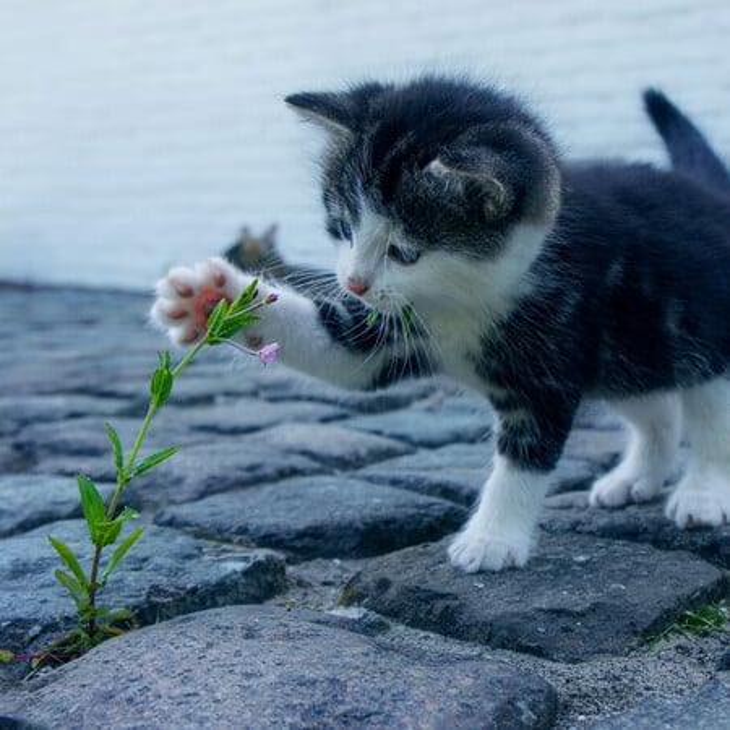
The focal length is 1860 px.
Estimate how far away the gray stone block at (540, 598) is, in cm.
44.1
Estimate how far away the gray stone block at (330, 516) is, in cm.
51.3
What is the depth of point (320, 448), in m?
0.634
